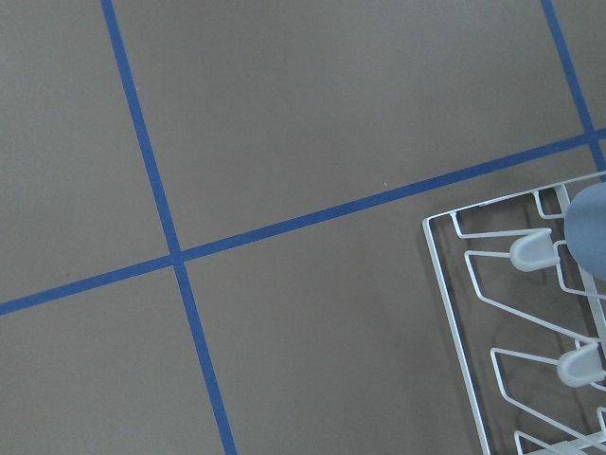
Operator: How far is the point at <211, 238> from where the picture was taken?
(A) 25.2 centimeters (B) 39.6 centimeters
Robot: B
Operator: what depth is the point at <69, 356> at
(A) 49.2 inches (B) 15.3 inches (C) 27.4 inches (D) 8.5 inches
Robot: B
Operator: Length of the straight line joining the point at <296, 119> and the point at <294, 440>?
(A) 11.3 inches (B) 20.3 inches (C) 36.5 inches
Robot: A
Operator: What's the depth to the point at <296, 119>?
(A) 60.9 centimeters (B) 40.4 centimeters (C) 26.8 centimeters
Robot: B
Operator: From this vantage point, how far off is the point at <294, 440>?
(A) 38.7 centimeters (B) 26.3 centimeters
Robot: A
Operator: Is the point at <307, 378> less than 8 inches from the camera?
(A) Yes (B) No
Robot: B
